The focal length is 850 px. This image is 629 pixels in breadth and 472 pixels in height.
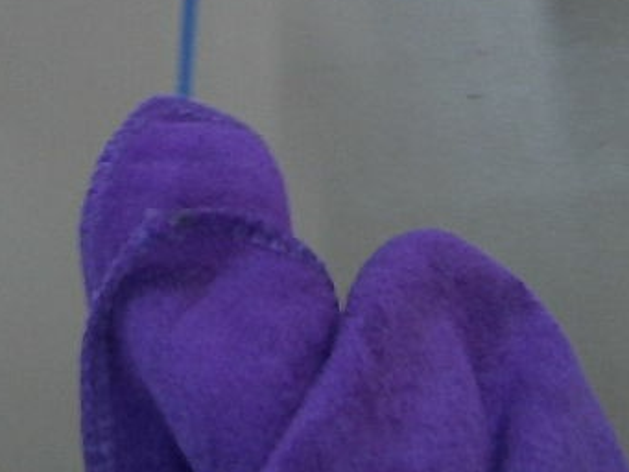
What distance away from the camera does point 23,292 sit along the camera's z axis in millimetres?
496

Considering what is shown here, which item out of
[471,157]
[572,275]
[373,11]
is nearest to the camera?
[572,275]

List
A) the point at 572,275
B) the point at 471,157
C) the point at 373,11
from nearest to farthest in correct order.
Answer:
the point at 572,275, the point at 471,157, the point at 373,11

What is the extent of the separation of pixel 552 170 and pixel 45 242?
29.0cm

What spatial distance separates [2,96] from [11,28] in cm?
4.9

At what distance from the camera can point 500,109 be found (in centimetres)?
44.9

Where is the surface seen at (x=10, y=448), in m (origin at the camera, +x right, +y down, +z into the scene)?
(-0.169, 0.118, 0.471)

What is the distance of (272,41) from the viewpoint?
1.629ft

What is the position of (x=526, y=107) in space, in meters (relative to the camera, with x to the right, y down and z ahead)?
(0.110, -0.067, 0.446)

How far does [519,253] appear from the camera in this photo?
427 millimetres

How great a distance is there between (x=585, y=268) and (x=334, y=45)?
185mm

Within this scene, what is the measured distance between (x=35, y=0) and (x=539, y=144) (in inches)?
13.28

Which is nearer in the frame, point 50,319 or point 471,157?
point 471,157

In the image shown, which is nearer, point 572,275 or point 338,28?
point 572,275

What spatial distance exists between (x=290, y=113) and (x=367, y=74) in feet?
0.159

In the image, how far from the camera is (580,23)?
45.0 centimetres

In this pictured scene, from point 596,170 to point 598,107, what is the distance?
0.110ft

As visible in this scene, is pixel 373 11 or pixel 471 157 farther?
pixel 373 11

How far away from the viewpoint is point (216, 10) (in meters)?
0.513

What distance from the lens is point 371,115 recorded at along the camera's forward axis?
468 millimetres

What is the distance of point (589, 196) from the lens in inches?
16.75

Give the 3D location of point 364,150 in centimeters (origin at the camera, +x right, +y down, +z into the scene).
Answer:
(2.7, -4.7, 46.3)

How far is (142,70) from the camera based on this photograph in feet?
1.690
